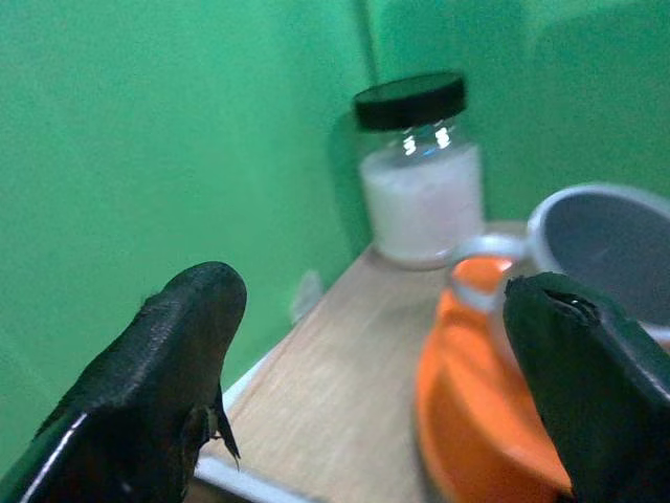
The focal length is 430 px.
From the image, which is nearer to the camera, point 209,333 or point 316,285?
point 209,333

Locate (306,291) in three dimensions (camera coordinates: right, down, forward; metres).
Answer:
(-0.028, 0.035, 0.364)

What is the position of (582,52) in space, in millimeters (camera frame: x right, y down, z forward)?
(193, -157, 331)

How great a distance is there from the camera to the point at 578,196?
20.1 cm

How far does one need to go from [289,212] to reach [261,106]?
8.4cm

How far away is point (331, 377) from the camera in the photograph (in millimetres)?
296

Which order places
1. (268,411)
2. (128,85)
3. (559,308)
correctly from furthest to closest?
(268,411)
(128,85)
(559,308)

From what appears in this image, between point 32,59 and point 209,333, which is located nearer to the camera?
point 209,333

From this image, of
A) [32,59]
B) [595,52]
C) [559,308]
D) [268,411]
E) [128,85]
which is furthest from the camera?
[595,52]

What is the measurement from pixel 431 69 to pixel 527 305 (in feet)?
1.159

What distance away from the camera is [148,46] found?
254mm

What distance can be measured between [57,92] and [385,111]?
0.691 feet

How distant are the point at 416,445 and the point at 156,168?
227mm

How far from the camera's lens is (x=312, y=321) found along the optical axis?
0.353 meters

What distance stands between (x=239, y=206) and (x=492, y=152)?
0.802 ft

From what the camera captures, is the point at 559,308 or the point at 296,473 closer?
the point at 559,308

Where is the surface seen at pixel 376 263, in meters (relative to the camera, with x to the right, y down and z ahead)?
(0.036, 0.012, 0.405)

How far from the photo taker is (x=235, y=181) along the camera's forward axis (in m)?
0.306

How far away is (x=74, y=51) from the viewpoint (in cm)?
22.5

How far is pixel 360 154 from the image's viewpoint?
1.202ft

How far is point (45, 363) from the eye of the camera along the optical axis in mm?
226

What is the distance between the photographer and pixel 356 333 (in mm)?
330

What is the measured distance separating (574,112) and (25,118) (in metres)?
0.388
